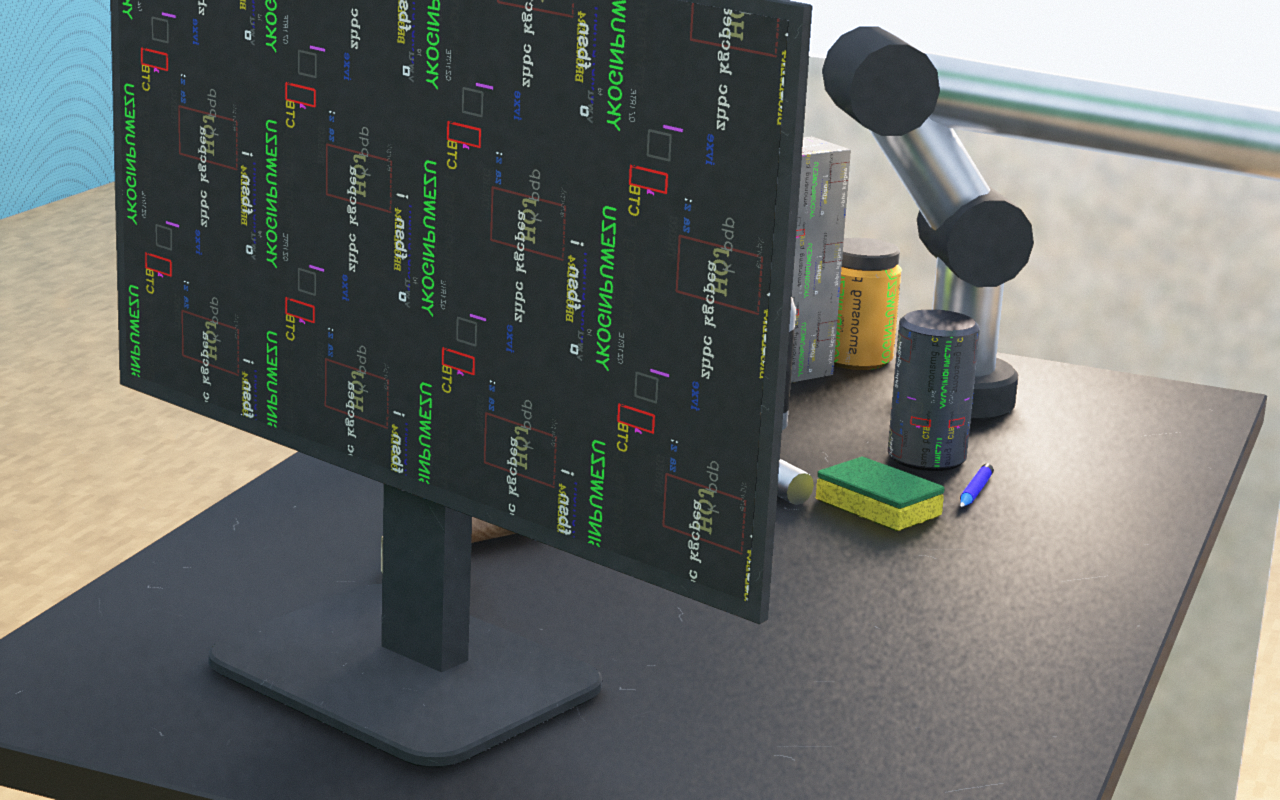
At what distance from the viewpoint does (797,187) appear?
1.23m

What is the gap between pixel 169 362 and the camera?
1.59 meters

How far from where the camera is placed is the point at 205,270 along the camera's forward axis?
60.97 inches

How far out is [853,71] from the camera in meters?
1.93

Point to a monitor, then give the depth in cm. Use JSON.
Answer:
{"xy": [471, 306], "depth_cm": 139.6}

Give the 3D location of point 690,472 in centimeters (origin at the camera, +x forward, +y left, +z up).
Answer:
(131.4, -2.8, -4.1)

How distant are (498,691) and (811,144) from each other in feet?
2.56

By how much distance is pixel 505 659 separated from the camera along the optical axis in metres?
1.53

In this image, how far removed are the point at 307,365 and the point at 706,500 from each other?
1.072 ft

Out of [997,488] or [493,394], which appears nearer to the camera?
[493,394]

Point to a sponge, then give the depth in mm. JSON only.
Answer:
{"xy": [880, 493], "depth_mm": 1803}

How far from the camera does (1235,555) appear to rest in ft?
8.10

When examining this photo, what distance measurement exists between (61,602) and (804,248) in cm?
78.0

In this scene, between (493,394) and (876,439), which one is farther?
(876,439)

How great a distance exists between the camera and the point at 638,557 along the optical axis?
135.5 cm

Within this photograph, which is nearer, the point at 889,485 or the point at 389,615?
the point at 389,615

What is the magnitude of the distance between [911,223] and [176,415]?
2.50 metres

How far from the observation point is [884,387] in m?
2.13

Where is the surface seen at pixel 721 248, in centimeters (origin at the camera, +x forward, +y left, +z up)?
(126.4, -4.4, 8.2)
